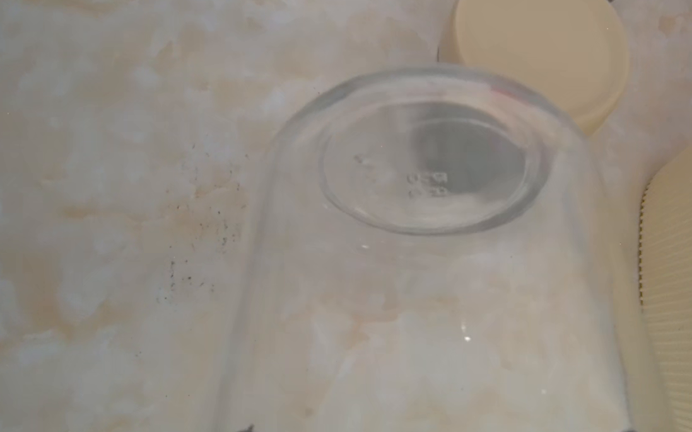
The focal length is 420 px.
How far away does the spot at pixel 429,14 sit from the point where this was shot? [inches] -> About 12.0 inches.
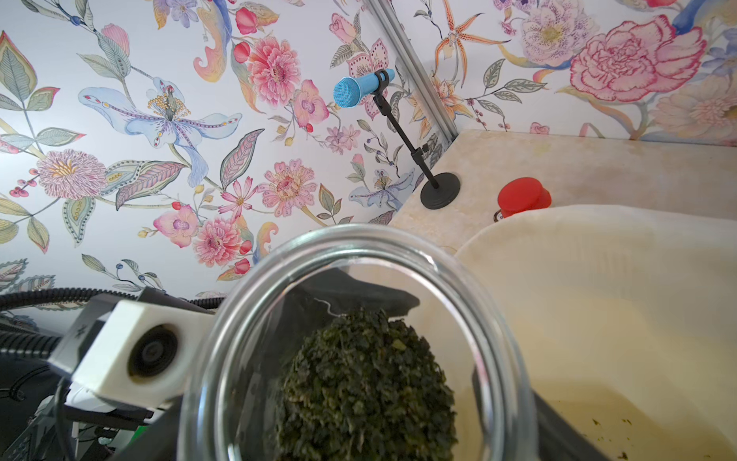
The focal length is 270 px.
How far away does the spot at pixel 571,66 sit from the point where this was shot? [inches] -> About 19.0 inches.
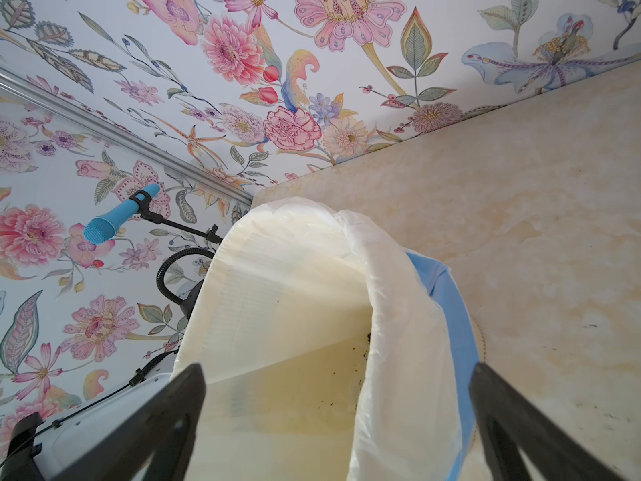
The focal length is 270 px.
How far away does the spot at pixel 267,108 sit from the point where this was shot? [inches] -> About 22.3 inches.
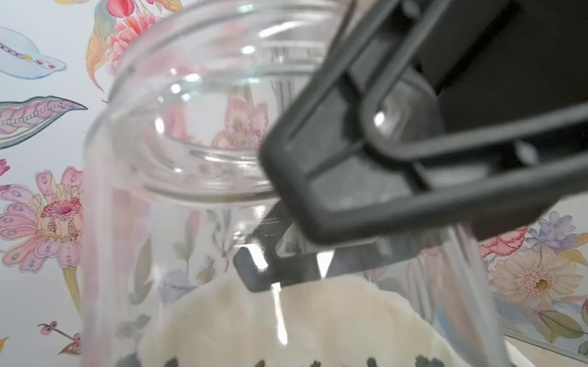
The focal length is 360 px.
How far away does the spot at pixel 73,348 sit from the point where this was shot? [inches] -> About 21.5 inches.
